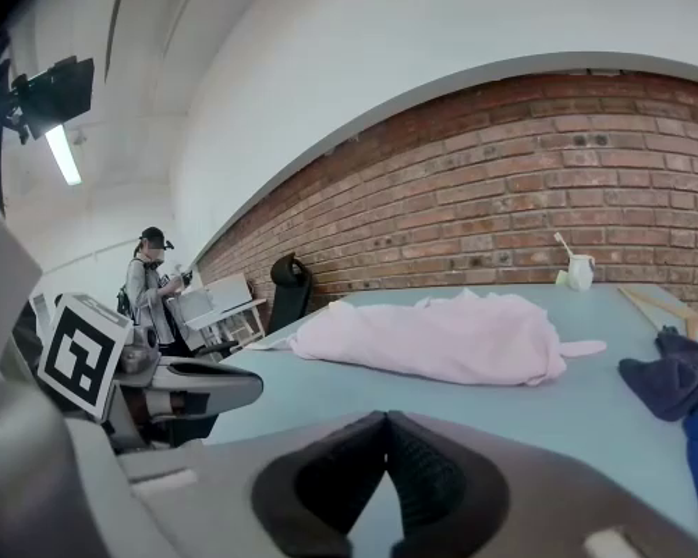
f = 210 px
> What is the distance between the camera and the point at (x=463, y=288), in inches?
25.9 inches.
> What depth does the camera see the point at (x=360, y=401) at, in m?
The camera is 0.273 metres from the point at (x=360, y=401).
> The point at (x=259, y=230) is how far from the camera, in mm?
The point at (x=259, y=230) sits about 1547 millimetres away.
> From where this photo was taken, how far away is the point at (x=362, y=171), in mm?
865 millimetres.
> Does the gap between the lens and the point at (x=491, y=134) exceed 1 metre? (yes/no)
No.
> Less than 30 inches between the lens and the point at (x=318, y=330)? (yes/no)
Yes.
